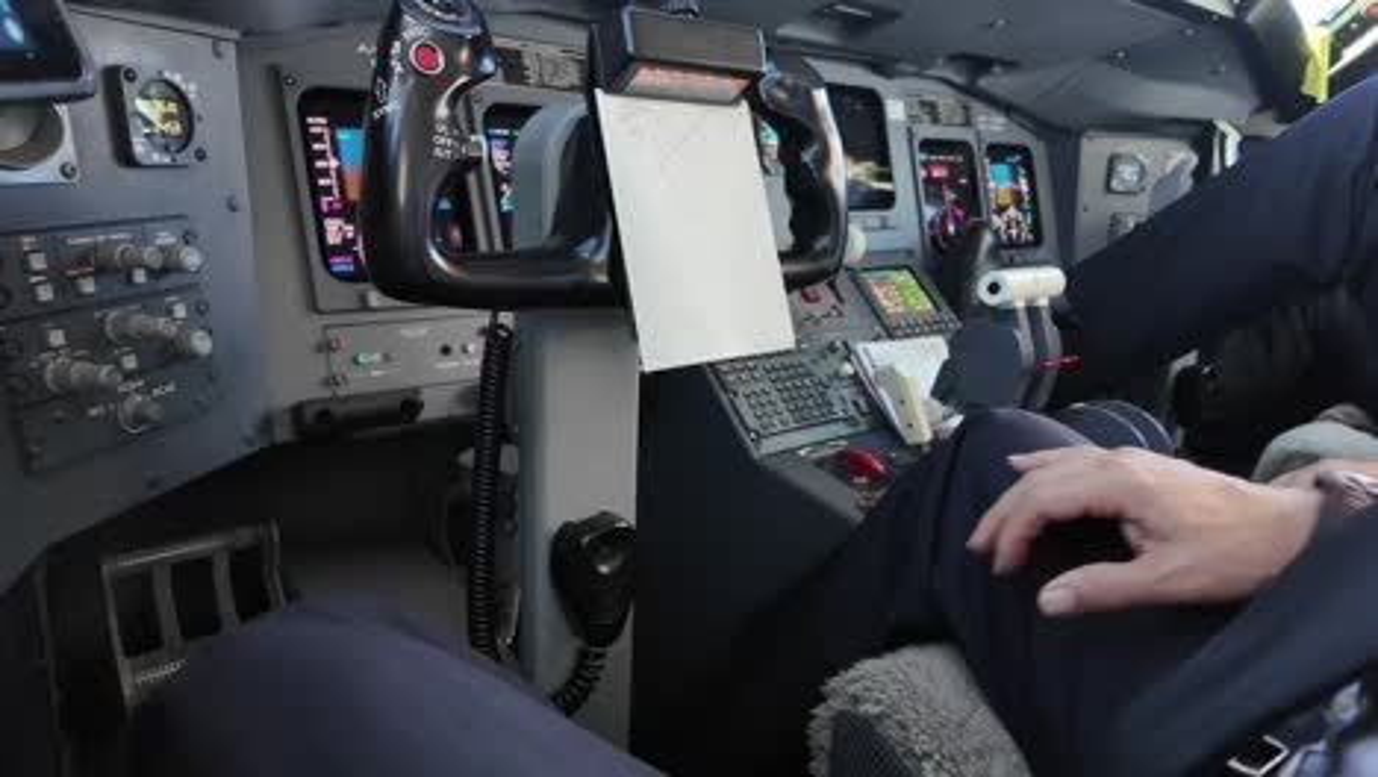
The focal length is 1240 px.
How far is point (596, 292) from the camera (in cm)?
86.3
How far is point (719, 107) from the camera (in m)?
0.87
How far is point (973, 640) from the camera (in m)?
0.81
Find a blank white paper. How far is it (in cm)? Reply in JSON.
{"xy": [693, 231], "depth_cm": 84.6}
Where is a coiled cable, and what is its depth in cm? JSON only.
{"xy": [487, 492], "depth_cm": 100.2}
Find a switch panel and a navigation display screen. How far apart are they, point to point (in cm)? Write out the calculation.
Switch panel: pixel (401, 354), depth ≈ 126.2 cm
Navigation display screen: pixel (334, 175), depth ≈ 123.0 cm
Offset in the image plane ≈ 18.7 cm
Depth offset = 126.2 - 123.0 = 3.2 cm
Distance = sqrt(offset in the image plane^2 + depth offset^2) = sqrt(18.7^2 + 3.2^2) = 19.0 cm
